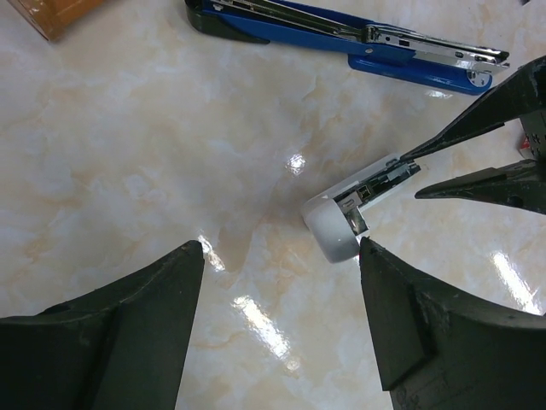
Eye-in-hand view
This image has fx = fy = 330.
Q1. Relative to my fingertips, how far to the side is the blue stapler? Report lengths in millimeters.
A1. right 80

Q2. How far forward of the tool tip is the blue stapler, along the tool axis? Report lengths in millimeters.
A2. 189

